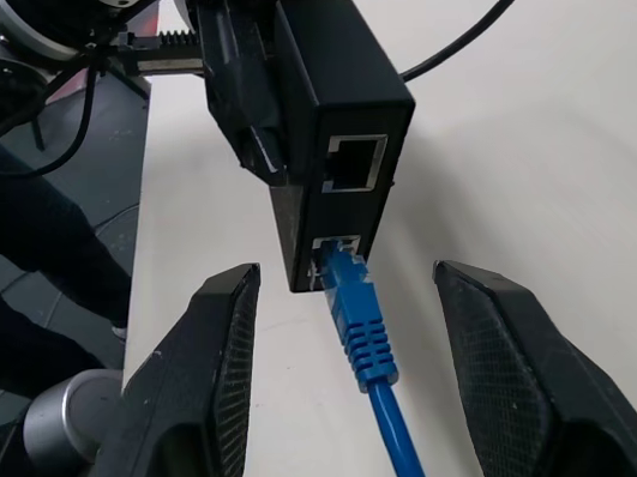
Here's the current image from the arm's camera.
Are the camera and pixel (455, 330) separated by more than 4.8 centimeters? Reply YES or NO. YES
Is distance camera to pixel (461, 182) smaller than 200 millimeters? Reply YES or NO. NO
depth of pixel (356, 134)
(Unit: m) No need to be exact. 0.10 meters
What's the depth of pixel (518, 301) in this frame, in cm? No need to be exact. 8 centimeters
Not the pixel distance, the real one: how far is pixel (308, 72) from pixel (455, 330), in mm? 63 millimeters
